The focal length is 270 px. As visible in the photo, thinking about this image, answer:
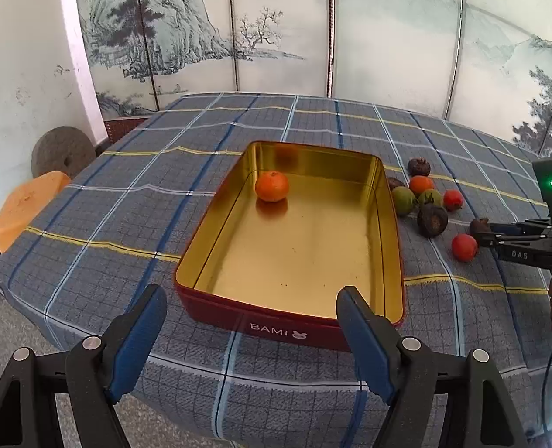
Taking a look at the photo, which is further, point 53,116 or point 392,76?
point 53,116

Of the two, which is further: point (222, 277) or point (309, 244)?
point (309, 244)

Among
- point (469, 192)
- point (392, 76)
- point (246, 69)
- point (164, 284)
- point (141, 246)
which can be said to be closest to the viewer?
point (164, 284)

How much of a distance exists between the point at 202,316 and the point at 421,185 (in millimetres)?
311

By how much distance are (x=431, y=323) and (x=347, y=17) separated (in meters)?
0.973

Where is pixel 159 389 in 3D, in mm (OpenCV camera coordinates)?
(-88, 132, 169)

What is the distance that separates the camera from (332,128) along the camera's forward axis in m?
0.505

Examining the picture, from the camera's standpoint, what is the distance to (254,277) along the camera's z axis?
0.822 ft

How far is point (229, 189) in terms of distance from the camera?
29.4 centimetres

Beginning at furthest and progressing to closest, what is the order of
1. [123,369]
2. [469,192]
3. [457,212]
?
[469,192], [457,212], [123,369]

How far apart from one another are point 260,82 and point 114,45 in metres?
0.909

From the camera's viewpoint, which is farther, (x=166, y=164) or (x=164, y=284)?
(x=166, y=164)

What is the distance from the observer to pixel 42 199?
0.593 meters

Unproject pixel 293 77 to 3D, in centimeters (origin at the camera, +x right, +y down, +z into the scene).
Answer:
(8.5, -60.1, 99.3)

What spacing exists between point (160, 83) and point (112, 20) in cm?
51.3

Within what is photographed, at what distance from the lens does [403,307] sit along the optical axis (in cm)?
17.2

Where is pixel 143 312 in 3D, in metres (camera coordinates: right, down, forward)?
(-0.046, 0.032, 0.082)

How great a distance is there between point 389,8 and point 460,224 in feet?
2.767

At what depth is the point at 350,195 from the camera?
0.342m

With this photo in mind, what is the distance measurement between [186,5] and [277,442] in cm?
147.3

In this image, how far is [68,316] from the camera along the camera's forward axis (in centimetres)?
20.0

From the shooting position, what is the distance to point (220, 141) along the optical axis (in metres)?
0.453

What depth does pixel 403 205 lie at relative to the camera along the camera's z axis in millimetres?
300
